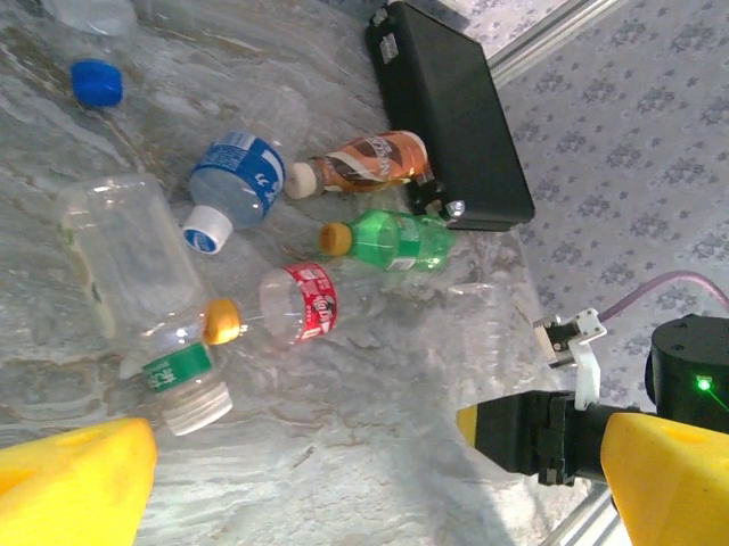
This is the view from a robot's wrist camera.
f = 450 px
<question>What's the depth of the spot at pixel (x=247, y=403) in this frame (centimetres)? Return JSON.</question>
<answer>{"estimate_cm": 34.1}</answer>
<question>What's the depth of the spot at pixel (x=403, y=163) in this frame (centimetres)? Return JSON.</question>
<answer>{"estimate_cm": 46.9}</answer>
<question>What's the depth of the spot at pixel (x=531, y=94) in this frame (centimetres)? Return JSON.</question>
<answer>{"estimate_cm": 79.2}</answer>
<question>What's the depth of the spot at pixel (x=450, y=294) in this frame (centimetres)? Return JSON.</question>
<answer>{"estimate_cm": 55.5}</answer>
